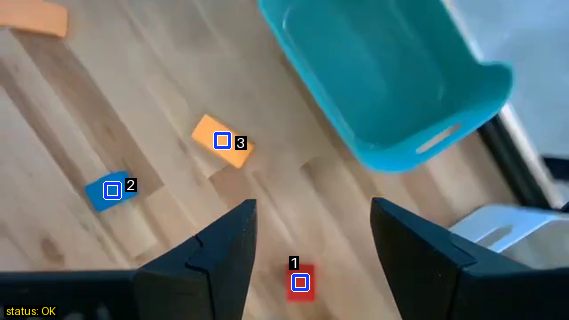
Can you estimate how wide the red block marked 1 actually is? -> 32 millimetres
